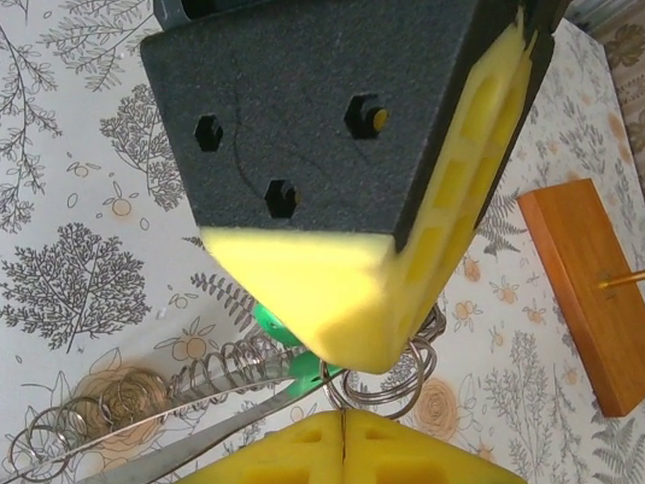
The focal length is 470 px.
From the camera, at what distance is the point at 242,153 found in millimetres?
72

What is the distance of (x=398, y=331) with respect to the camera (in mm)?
80

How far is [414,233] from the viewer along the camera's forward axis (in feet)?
0.217

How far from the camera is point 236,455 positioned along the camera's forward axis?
73 mm

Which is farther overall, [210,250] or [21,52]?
[21,52]

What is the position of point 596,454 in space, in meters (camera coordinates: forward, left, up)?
(0.379, -0.229, -0.178)

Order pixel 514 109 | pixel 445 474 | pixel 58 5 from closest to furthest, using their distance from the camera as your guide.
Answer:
pixel 445 474, pixel 514 109, pixel 58 5

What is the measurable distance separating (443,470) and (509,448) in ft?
1.019

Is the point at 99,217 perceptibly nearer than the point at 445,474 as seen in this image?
No

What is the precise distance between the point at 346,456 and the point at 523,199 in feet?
1.339

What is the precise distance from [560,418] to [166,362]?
1.030ft

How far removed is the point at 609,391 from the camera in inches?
15.47

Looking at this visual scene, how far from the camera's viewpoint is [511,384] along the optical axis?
35.3 centimetres

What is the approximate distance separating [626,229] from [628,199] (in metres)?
0.050

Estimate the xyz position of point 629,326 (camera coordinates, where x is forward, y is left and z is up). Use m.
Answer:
(0.436, -0.294, -0.081)

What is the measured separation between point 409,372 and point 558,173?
0.312 metres

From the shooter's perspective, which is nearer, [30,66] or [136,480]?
[136,480]

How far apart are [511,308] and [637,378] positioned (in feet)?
0.500

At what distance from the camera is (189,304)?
246 mm

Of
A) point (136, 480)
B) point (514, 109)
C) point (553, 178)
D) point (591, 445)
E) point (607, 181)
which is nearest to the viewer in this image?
point (514, 109)

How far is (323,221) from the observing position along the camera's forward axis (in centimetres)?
6.5

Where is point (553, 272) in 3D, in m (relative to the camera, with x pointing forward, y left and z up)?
(0.416, -0.209, -0.027)

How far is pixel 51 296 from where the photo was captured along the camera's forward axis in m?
0.215
